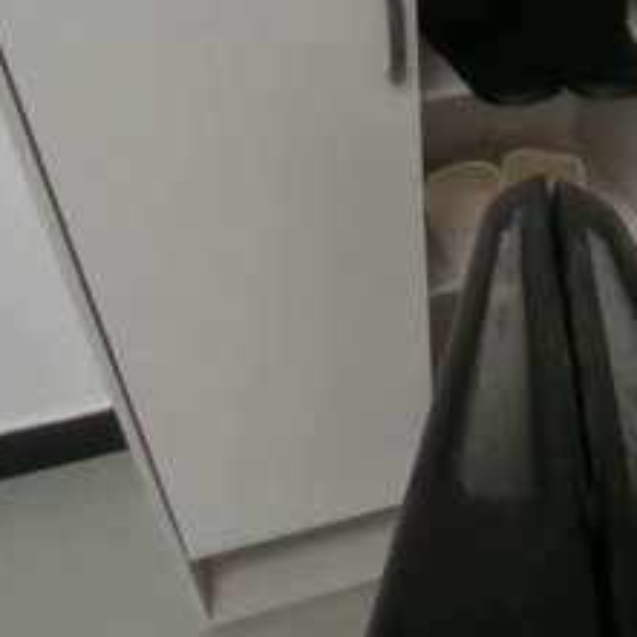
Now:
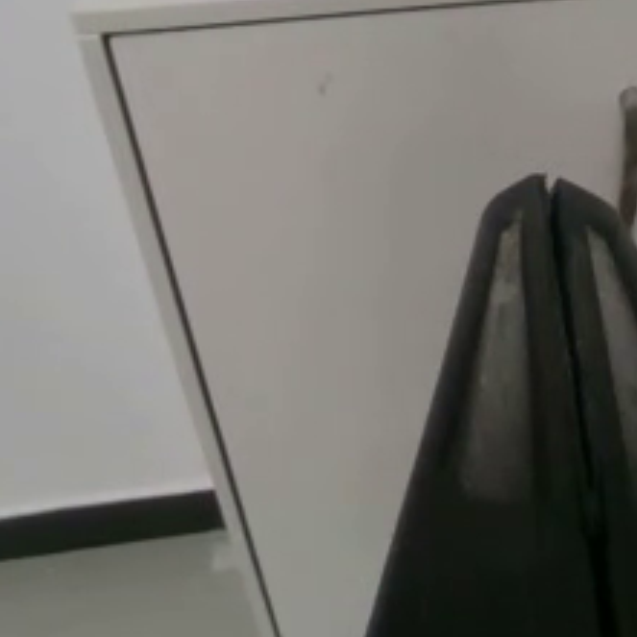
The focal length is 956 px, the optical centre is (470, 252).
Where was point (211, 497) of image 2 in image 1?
[111, 417]
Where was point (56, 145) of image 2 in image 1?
out of view
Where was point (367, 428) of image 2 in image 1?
[216, 270]
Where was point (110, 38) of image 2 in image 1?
out of view
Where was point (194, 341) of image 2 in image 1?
[56, 190]
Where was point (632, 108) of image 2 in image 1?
out of view
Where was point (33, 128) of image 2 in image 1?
out of view
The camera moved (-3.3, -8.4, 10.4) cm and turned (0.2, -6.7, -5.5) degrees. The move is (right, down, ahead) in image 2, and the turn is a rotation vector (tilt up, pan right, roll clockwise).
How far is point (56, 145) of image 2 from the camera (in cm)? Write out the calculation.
Same point in image 1: out of view, so can't triangulate
Estimated depth ≈ 61.1 cm
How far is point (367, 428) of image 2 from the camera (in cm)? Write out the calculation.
Same point in image 1: (216, 270)
Lens distortion: small
Corrected for the turn = (216, 270) rotated by (-0.2, 6.7, 5.5) degrees = (332, 254)
Parallax in y = 254 − 428 = -174 px
Pixels from centre = 254 − 252 = 2 px
Depth = (focal length × move down − pixels from centre × move ahead) / parallax = (956 × (-8.4) − 2 × 10.4) / (-174) = (-8030.4 − 20.8) / (-174) = -8051.2 / (-174) = 46.3 cm
